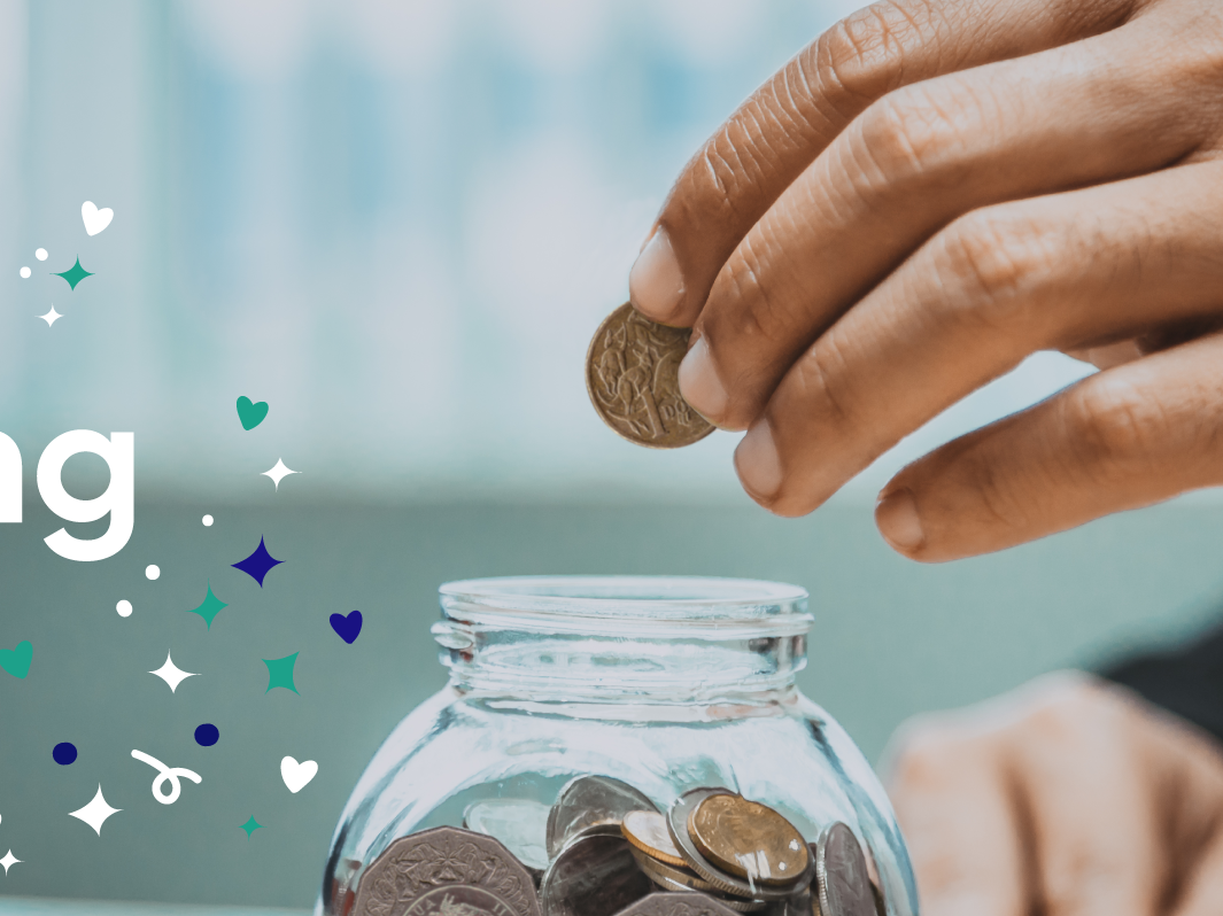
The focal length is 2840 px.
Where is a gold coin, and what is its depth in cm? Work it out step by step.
Location: (641, 381)
Edges: (611, 312), (674, 447)
Span in the image = sqrt((674 - 611)**2 + (447 - 312)**2) = 149 px
Physical span ~ 2.6 cm
Depth = focal length * physical span / span in the image = 2840 * 2.6 / 149 = 49.6 cm
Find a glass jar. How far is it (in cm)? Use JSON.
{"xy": [613, 887], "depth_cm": 42.7}
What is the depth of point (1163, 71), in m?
0.433
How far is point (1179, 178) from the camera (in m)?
0.433
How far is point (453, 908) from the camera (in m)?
0.430
